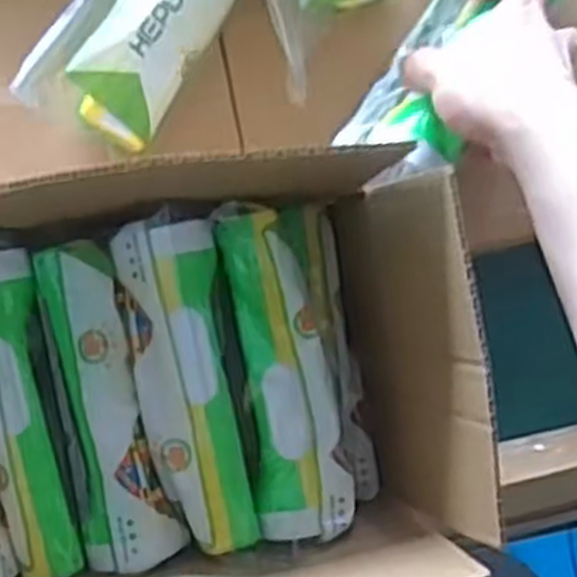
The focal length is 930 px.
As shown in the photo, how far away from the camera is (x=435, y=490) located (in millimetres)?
465

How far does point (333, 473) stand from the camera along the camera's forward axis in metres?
0.47

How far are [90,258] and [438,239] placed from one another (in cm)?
16.3

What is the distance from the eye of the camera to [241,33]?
0.59 m

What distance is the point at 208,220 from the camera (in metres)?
0.46

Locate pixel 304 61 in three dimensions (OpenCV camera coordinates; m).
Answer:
(0.006, -0.131, 0.583)

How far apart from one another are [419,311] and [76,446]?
0.18 meters

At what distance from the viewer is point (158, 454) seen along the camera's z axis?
0.46 m

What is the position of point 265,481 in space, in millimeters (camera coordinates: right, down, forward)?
(-12, 100, 474)

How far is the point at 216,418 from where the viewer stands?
1.509ft

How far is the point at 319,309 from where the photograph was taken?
1.699 feet

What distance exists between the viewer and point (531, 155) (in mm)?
448

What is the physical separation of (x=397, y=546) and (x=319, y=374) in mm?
92

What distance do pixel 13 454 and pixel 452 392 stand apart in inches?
8.23

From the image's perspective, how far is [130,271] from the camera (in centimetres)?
45.5

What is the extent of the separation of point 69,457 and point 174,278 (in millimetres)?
105

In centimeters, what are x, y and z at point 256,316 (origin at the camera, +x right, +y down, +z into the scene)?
(-1.7, 1.5, 46.9)
